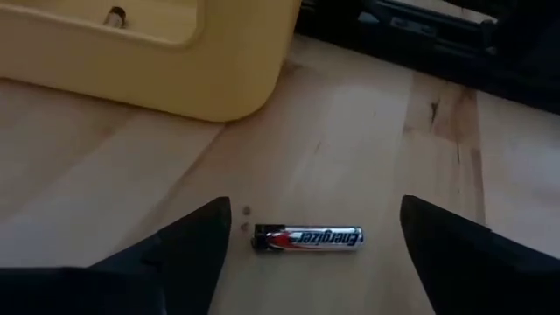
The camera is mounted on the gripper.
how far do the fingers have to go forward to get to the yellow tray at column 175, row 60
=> The yellow tray at column 175, row 60 lies ahead of the gripper tips, along the gripper axis, by 31 millimetres.
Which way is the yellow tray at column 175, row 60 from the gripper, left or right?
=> To grasp the yellow tray at column 175, row 60, the jaws have to slide left.
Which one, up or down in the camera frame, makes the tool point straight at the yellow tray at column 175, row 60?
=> In the camera picture, the jaws need to travel toward the yellow tray at column 175, row 60 by going up.
